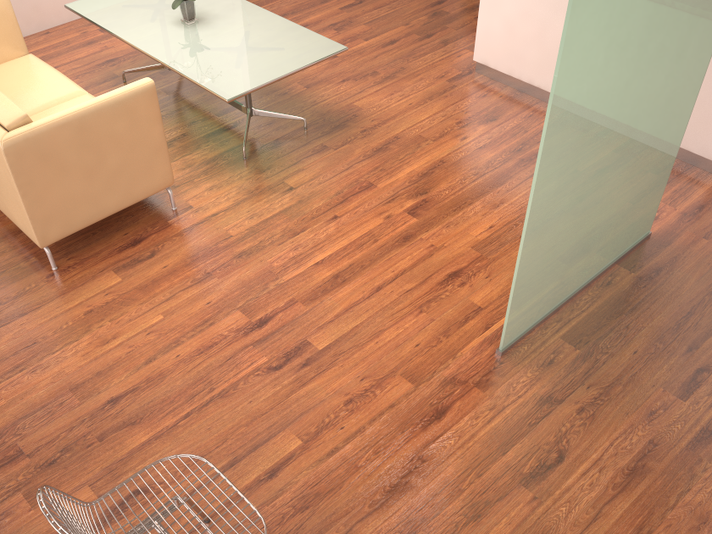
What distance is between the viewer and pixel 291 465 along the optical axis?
121 inches

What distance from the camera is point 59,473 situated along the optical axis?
305 centimetres

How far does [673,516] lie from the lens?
2909 mm

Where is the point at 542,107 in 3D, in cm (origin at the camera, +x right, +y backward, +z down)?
(129, -535, -110)

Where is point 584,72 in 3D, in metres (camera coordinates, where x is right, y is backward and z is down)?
(0.82, -2.79, -0.69)

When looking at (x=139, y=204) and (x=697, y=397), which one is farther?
(x=139, y=204)

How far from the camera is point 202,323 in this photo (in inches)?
147

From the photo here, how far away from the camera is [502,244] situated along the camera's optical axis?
4206 mm

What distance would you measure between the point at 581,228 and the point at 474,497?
1344 millimetres

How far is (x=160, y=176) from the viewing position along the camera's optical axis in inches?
168

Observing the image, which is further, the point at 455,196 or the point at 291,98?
the point at 291,98

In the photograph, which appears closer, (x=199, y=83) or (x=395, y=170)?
(x=199, y=83)

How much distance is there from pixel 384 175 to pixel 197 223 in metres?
1.20

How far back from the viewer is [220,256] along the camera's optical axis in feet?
13.6

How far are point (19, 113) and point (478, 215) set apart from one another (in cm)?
249

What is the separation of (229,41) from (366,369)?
2.48m

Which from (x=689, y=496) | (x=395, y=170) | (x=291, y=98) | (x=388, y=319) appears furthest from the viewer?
(x=291, y=98)

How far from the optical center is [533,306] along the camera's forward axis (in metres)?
3.57

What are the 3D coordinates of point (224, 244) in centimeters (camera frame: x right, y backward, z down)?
(-74, -421, -12)

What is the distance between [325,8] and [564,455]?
15.6 feet

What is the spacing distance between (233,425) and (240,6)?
320 centimetres

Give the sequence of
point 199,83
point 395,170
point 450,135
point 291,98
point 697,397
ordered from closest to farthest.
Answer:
1. point 697,397
2. point 199,83
3. point 395,170
4. point 450,135
5. point 291,98

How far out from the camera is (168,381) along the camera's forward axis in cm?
344
